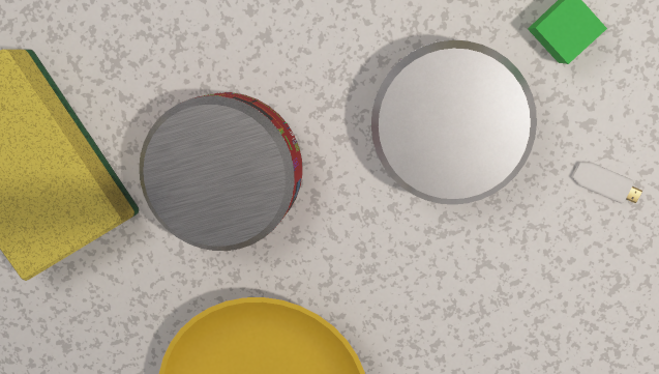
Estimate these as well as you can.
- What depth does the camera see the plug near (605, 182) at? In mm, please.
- Around 357 mm.
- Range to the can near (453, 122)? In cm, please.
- Somewhere near 33.1 cm.
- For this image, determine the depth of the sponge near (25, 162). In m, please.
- 0.374 m, roughly.
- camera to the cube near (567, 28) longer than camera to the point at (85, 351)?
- No.
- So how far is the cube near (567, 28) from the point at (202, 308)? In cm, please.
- The distance is about 26.5 cm.
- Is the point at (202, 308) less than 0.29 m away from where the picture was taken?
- No.
